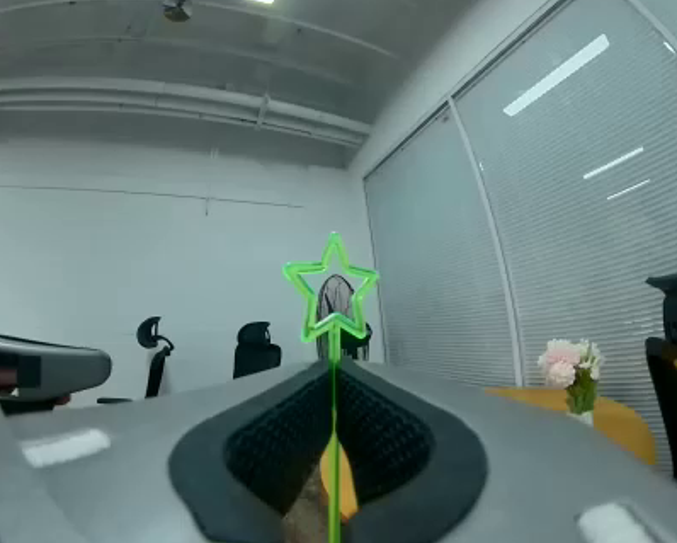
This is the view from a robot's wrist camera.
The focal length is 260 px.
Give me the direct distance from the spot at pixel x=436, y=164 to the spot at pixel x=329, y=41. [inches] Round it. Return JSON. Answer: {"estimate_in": 71}
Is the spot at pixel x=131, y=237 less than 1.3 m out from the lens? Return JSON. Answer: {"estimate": false}
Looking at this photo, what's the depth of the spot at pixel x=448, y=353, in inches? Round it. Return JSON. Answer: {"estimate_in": 61}
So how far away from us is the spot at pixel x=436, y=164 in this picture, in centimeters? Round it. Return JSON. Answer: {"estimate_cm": 157}
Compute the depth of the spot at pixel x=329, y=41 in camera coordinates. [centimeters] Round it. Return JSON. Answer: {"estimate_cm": 198}
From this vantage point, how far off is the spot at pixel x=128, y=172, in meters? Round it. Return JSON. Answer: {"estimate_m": 1.72}
